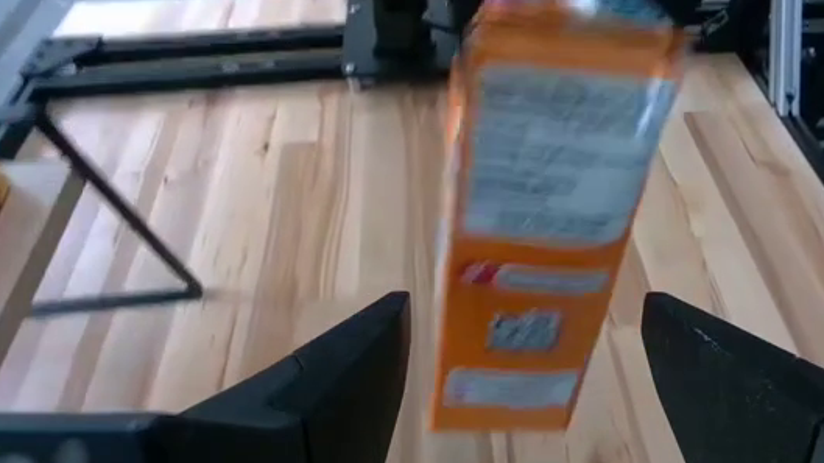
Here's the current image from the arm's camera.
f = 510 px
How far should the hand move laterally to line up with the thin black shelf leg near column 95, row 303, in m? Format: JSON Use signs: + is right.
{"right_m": -0.305}
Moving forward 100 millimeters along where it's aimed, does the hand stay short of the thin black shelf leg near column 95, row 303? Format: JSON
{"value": true}
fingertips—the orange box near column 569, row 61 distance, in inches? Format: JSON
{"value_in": 2.1}
